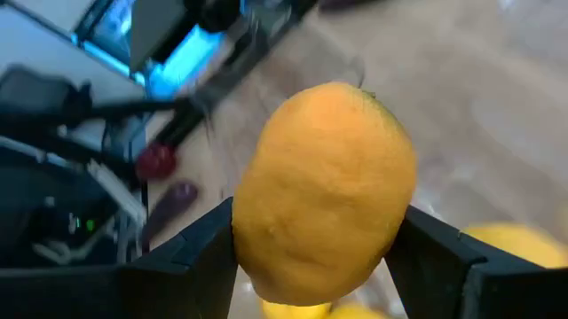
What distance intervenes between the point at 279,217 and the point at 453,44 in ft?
1.047

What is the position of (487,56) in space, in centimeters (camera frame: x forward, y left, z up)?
(27.7, -19.2, 10.1)

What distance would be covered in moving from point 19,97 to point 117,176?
295.4 centimetres

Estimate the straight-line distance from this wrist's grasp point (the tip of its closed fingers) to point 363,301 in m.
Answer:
0.193

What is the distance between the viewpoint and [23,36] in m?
2.431

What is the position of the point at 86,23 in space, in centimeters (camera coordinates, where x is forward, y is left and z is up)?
(255.1, 181.0, 122.7)

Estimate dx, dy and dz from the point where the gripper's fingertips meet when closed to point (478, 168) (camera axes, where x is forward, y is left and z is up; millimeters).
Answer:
(136, -151, 12)

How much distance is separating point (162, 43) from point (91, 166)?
410 mm

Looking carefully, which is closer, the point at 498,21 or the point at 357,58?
the point at 498,21

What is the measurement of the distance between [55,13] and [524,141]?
131.35 inches

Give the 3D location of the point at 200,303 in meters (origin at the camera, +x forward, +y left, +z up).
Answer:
(0.062, 0.019, -0.031)

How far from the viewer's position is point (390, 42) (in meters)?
0.358

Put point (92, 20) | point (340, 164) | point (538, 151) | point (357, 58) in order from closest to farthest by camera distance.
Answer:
1. point (340, 164)
2. point (538, 151)
3. point (357, 58)
4. point (92, 20)

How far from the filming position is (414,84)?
315 millimetres

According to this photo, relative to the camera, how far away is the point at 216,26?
0.438 m

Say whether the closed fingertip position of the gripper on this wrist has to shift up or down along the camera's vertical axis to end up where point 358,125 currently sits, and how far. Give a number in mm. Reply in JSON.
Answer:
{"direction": "up", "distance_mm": 28}

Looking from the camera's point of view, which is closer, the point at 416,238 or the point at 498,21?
the point at 416,238

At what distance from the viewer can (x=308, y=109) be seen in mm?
76

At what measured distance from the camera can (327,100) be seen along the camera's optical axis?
0.251 ft

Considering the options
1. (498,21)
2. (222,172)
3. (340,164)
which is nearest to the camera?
(340,164)

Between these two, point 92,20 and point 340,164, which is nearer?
point 340,164

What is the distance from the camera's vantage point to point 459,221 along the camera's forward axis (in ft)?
0.781

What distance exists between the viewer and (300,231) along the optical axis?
7.6 centimetres

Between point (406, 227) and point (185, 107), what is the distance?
52.3cm

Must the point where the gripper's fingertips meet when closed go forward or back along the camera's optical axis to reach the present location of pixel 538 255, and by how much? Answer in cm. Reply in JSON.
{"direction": "forward", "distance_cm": 5.9}

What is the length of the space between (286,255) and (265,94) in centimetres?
42.3

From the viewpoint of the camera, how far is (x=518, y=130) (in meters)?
0.237
